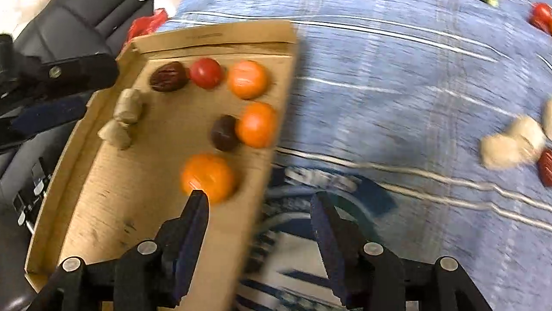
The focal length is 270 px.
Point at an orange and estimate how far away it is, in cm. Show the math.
Position in the image: (205, 171)
Edges: (183, 166), (234, 188)
Span in pixels = sqrt((234 - 183)^2 + (188 - 166)^2) = 56 px
True span: about 3.8 cm
Depth = focal length * true span / span in pixels = 270 * 3.8 / 56 = 18.3 cm
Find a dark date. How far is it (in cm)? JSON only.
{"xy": [171, 76], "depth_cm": 24.9}
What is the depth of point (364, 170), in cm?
16.8
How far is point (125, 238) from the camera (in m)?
0.190
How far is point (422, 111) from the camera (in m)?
0.167
